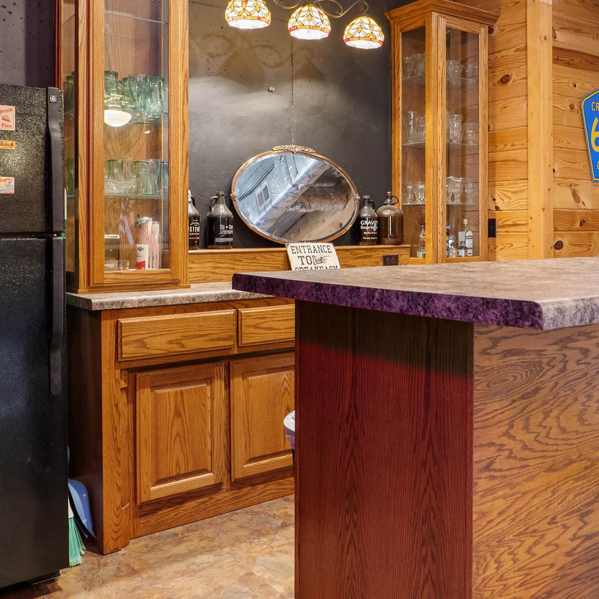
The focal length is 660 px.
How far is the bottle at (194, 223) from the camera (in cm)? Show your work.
Edge pixels: (190, 189), (191, 249)
Real size ~ 28.6 cm
Size in pixels = sqrt((191 - 190)**2 + (249 - 189)**2) = 60 px
Depth = focal length * real size / size in pixels = 660 * 28.6 / 60 = 314.6 cm
